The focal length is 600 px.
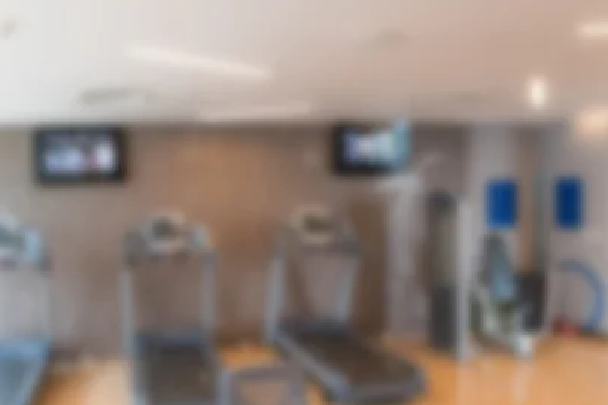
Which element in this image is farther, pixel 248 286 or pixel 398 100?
pixel 248 286

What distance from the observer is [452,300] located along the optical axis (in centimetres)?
631

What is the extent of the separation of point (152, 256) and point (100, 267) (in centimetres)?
81

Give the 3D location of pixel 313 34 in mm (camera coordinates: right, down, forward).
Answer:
(41, -787, 2907)

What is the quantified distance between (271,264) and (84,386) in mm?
2328

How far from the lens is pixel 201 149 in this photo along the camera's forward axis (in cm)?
645

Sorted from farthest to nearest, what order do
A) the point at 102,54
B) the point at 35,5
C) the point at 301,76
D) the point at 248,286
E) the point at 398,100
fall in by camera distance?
the point at 248,286, the point at 398,100, the point at 301,76, the point at 102,54, the point at 35,5

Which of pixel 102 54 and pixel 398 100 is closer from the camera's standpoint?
pixel 102 54

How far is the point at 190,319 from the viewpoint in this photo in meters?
6.36

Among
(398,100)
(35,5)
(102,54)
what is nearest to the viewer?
(35,5)

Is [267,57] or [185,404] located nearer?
[267,57]

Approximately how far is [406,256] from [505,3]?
15.4ft

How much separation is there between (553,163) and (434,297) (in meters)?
2.34

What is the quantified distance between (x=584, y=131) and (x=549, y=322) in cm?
219

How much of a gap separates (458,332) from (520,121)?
2673mm

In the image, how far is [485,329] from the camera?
6647 millimetres

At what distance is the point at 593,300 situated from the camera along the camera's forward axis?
699cm

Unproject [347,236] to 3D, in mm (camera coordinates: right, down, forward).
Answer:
(447, 351, 6307)

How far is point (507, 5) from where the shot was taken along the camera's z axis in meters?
2.53

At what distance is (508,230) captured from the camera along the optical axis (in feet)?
24.3

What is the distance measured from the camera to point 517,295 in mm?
6861

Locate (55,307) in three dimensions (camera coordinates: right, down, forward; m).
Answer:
(-2.56, 1.08, 6.01)

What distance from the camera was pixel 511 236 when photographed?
7.45m
